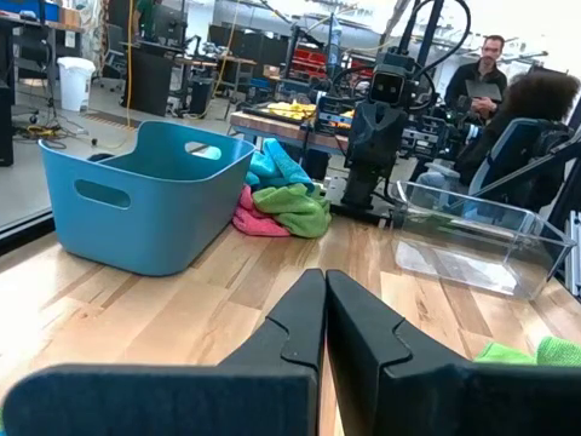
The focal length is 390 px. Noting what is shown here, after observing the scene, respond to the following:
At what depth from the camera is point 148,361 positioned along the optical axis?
31.8cm

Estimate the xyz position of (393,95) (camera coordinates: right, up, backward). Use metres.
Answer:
(0.152, 0.181, -0.578)

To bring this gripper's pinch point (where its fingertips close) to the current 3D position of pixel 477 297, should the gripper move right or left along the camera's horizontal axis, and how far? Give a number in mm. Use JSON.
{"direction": "right", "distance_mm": 253}

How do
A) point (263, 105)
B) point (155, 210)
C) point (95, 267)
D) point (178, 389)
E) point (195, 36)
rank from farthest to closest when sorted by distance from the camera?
point (195, 36) > point (263, 105) > point (95, 267) > point (155, 210) > point (178, 389)

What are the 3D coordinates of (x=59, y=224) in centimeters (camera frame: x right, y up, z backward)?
(-24.6, -0.7, -41.6)

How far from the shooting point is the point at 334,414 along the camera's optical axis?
1.005 ft

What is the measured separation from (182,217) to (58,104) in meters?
5.353

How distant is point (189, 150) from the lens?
0.639 m

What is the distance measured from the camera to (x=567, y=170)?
27.30 inches

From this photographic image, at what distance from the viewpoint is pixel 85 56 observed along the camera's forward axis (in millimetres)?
4999

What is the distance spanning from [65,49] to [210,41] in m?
1.768

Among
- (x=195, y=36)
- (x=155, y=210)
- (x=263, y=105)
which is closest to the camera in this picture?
(x=155, y=210)

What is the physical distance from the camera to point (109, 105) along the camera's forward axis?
525.3cm

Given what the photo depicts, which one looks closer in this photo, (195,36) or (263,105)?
(263,105)

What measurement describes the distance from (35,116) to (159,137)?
436.3 cm

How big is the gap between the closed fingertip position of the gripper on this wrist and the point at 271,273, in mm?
392

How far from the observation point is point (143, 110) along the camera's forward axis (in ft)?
17.392

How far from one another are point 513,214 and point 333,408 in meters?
0.461

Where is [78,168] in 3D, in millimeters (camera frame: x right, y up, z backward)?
(-204, 47, -376)

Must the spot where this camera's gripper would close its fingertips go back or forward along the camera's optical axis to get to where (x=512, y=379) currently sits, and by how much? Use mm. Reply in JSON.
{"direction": "back", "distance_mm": 74}

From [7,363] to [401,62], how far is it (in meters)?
0.610

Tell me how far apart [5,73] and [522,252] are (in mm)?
4297

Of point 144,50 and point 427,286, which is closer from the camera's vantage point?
point 427,286

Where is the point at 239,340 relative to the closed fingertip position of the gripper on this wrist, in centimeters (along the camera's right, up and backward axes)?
(-5.9, -9.5, -25.7)

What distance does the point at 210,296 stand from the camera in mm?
421

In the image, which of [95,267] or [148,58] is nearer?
[95,267]

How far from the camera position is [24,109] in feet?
13.044
